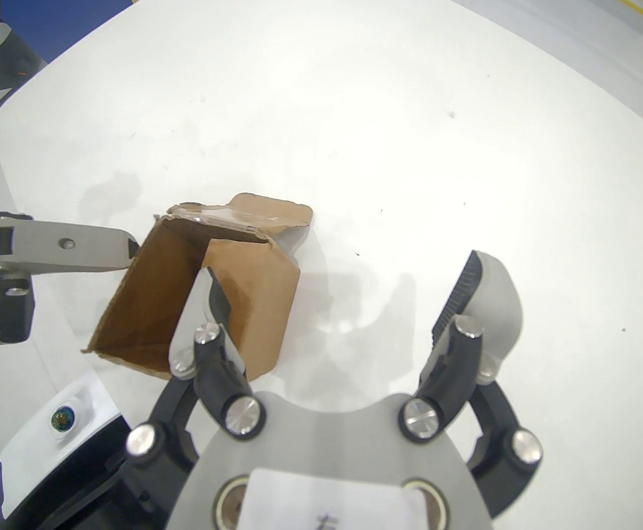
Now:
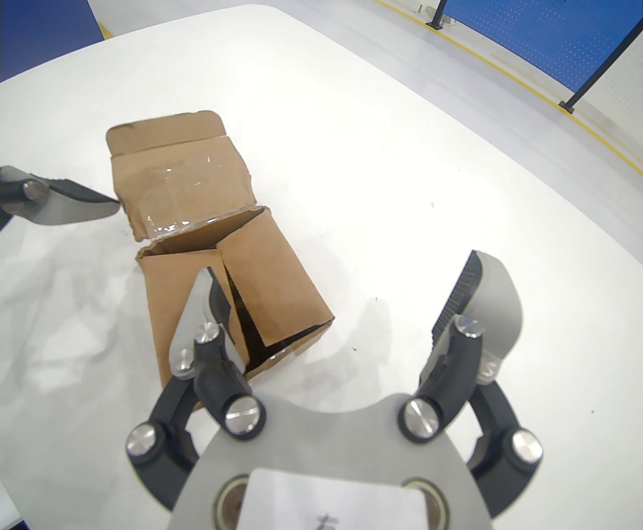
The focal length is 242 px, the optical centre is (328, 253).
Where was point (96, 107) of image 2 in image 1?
[131, 68]
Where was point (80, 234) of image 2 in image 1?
[131, 173]
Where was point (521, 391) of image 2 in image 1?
[533, 300]
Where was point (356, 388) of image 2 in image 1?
[356, 286]
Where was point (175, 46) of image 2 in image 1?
out of view
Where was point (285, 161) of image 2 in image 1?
[295, 89]
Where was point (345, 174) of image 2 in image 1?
[356, 94]
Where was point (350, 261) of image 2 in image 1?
[357, 177]
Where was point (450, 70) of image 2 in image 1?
out of view
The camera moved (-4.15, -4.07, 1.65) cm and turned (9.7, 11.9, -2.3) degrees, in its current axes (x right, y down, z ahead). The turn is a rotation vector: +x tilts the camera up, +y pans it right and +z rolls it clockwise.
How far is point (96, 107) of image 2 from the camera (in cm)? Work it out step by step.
In image 1: (131, 68)
Lens distortion: too large to triangulate
Depth by eye ~ 25.6 cm
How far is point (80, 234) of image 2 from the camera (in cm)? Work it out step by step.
In image 1: (131, 173)
Lens distortion: too large to triangulate
Depth by eye ~ 19.1 cm
